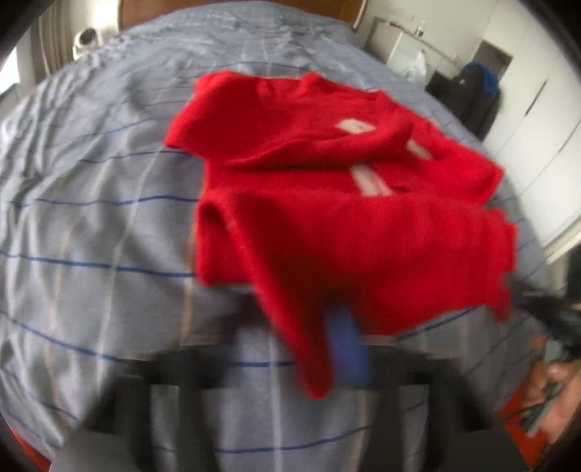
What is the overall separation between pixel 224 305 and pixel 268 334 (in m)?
0.028

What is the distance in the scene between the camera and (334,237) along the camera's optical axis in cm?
11.1

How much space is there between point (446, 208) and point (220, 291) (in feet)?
0.546

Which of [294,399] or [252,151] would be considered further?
[252,151]

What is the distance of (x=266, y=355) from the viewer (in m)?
0.104

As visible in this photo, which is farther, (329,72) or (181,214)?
(329,72)

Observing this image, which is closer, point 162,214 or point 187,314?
point 187,314

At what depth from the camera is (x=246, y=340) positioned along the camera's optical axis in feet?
0.349

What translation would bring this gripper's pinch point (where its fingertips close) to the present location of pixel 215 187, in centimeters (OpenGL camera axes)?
(-4.9, 7.1, -1.5)

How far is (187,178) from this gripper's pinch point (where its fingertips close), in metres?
0.111

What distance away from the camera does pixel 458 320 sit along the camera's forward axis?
135 mm

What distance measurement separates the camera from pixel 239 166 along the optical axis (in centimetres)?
15.5

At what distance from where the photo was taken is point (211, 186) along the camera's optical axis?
5.70 inches

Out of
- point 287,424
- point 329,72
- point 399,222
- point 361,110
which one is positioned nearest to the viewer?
point 287,424

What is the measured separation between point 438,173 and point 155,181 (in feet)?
0.952

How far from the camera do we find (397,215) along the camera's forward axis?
0.125 meters

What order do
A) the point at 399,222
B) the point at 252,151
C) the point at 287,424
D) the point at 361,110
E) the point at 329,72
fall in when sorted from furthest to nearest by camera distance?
the point at 329,72, the point at 361,110, the point at 252,151, the point at 399,222, the point at 287,424

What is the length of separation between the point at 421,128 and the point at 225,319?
38.8 centimetres

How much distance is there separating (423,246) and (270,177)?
11.7 cm

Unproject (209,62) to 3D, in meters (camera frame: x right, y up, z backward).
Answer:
(-0.143, 0.324, -0.293)

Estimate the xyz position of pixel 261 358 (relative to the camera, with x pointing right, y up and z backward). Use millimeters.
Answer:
(-14, -61, -103)

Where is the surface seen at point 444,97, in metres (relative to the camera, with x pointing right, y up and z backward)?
(1.209, 1.100, -1.136)

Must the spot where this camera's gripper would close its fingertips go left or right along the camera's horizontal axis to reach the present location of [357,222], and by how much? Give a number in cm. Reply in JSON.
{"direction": "right", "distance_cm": 3.7}

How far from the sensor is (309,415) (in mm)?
94

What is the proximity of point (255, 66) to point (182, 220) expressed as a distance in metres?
0.325

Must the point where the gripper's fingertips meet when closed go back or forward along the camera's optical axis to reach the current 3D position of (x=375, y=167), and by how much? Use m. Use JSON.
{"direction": "forward", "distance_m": 0.062}

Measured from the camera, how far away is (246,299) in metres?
0.117
